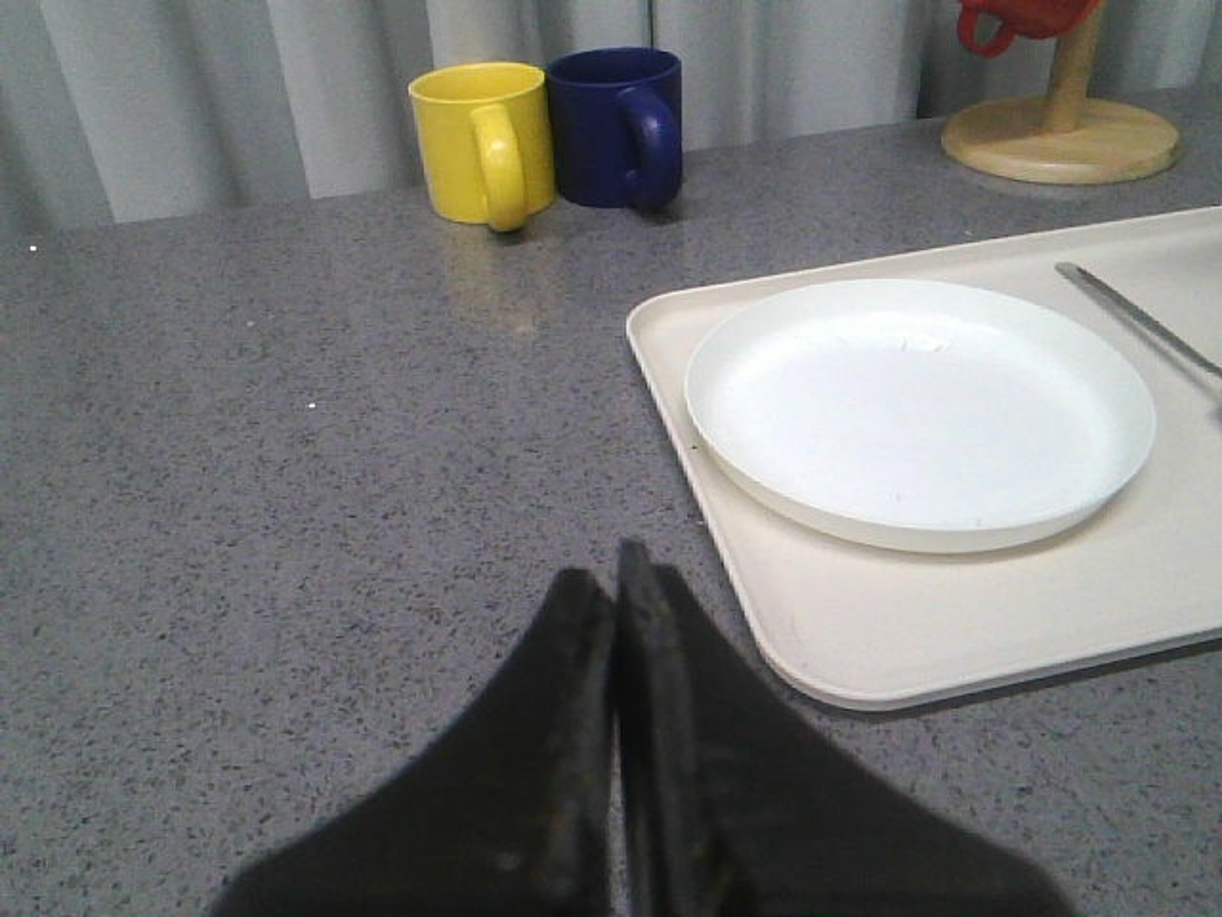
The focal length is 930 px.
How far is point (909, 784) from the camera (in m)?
0.27
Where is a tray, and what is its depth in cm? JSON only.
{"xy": [871, 629], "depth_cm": 31.5}
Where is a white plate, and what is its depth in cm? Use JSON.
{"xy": [909, 415], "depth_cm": 40.8}
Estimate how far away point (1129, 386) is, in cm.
39.2
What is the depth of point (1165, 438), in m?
0.39
